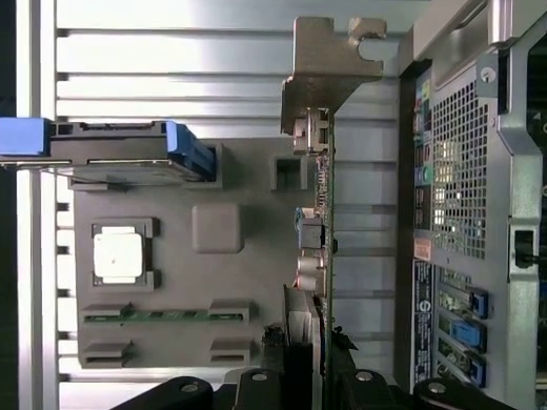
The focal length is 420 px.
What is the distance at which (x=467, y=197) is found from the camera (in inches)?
10.31

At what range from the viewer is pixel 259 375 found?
0.11 metres

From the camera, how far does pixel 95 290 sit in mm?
365

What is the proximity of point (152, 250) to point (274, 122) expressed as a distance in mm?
161

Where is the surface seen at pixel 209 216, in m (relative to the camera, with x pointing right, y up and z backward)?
(-0.036, -0.006, -0.237)

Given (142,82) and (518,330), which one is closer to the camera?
(518,330)

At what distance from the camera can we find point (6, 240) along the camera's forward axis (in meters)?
1.25

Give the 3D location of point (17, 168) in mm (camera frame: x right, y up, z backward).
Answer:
(-150, 21, -245)

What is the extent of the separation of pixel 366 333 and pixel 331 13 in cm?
30.0

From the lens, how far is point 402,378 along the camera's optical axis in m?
0.37

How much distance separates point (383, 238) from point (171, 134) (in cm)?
23.6

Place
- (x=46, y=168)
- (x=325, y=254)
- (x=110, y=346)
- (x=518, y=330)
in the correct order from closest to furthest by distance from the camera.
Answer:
(x=325, y=254)
(x=518, y=330)
(x=46, y=168)
(x=110, y=346)

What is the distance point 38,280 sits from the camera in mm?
386

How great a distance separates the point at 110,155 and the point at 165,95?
175 mm

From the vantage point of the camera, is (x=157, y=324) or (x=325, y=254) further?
(x=157, y=324)

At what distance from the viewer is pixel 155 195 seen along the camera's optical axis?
1.235 feet

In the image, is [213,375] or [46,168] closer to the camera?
[46,168]

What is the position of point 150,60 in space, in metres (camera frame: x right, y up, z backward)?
(-0.112, 0.133, -0.387)

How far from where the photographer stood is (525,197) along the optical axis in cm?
21.2

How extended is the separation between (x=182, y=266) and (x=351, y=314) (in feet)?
0.54

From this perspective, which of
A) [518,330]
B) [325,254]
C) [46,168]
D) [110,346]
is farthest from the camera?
[110,346]

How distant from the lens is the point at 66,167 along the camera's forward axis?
245 mm

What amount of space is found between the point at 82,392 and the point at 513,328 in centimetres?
36.8
